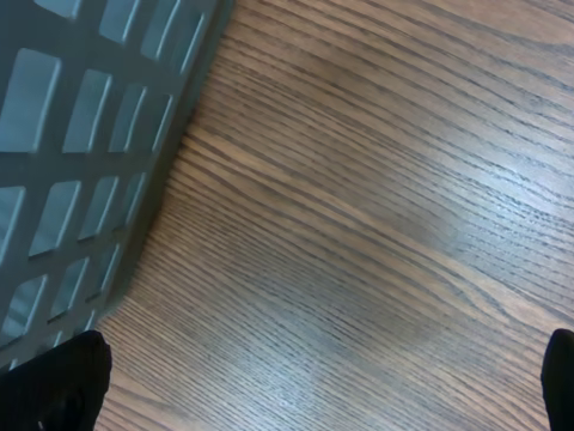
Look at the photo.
how far is the grey basket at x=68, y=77 away from the gripper tips
Measure in meters. No need to be exact. Answer in JSON. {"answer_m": 0.10}
